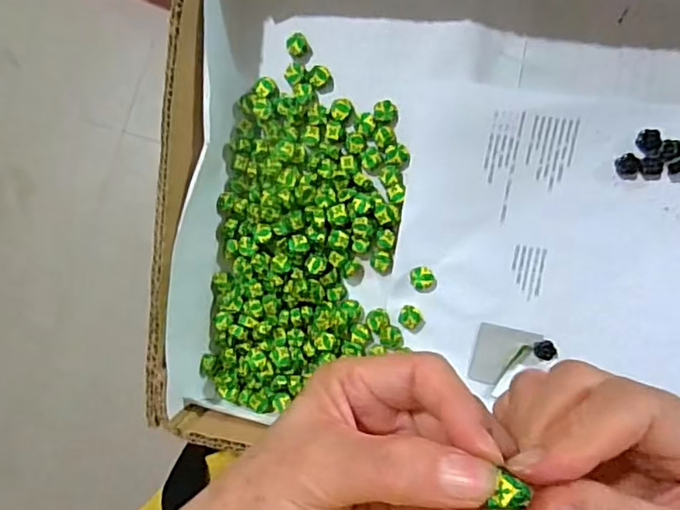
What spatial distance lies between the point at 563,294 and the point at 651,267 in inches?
1.89

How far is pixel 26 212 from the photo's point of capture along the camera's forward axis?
2.601 feet

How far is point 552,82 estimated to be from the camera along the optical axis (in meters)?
0.333

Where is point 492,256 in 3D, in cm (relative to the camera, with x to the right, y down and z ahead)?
(8.7, 0.1, 34.3)

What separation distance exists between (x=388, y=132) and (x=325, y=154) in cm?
3.8

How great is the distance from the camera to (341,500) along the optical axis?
185 millimetres

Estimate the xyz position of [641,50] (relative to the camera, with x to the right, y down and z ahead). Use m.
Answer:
(0.162, -0.111, 0.329)

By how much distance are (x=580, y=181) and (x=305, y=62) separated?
17.1cm

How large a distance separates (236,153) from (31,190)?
58.5cm

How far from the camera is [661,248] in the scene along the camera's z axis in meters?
0.334

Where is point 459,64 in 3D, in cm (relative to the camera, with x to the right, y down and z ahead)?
(6.6, -10.6, 33.3)

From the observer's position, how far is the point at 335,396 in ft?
0.720

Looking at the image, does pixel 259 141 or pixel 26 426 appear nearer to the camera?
pixel 259 141

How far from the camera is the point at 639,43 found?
1.081 ft

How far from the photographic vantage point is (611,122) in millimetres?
332

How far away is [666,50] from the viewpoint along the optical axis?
328 mm

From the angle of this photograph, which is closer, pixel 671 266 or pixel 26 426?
pixel 671 266

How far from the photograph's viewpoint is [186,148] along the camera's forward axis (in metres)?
0.309

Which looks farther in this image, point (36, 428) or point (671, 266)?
point (36, 428)

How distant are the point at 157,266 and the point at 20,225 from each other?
1.984ft

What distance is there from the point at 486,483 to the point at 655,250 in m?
0.218
